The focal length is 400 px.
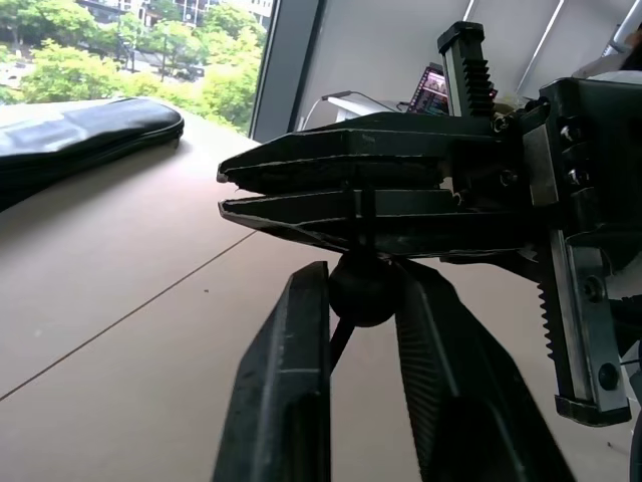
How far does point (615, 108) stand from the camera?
91mm

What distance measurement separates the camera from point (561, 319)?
99mm

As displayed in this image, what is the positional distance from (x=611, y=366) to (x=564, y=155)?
0.167ft

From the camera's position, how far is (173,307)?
0.292 m

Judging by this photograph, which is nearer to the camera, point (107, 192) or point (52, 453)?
point (52, 453)

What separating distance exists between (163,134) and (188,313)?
28.7 centimetres

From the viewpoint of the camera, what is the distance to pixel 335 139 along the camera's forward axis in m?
0.094

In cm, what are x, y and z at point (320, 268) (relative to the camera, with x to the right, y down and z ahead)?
(0.0, 0.6, 9.1)

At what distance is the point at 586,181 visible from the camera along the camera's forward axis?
0.090m

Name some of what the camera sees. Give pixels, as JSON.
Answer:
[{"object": "cord bead", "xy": [361, 290]}]

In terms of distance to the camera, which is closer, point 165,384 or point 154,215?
point 165,384

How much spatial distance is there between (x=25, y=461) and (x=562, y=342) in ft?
0.746

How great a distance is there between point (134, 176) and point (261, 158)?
40.9 centimetres

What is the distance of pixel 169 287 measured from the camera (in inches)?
12.16

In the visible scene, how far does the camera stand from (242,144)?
2.047 ft

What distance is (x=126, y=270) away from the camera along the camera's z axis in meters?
0.313

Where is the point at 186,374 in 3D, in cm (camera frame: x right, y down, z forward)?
(-8.4, 8.1, 24.5)

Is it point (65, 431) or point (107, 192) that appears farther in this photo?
point (107, 192)
